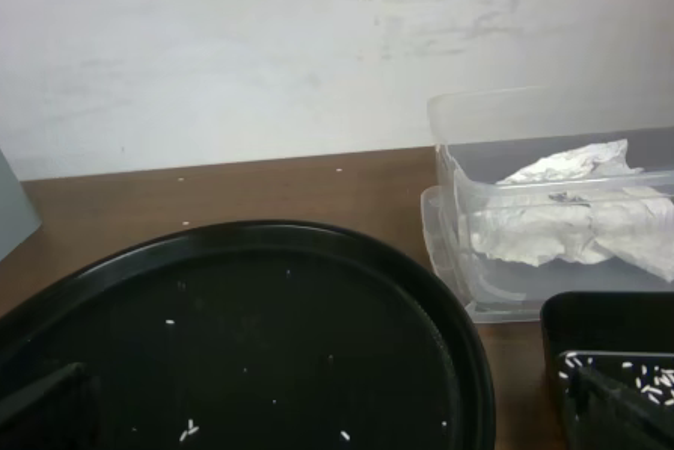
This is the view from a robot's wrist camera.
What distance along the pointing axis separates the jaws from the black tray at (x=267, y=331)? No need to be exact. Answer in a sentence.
Only counting the approach direction, the black tray at (x=267, y=331) is forward of the fingertip plane by 8 in.
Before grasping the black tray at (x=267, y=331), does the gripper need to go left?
Yes.
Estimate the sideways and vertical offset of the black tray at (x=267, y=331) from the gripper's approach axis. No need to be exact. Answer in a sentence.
The sideways and vertical offset from the gripper's axis to the black tray at (x=267, y=331) is 2 in left and 6 in down.
